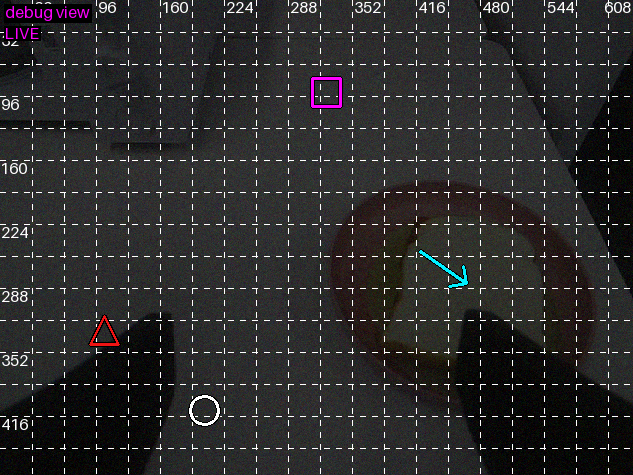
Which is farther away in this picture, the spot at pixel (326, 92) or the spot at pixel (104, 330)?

The spot at pixel (326, 92).

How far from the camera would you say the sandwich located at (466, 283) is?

14.5 inches.

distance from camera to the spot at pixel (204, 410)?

13.9 inches.

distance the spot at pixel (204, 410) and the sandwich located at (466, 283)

8.3 inches.

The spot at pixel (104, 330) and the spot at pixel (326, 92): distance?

14.8 inches.

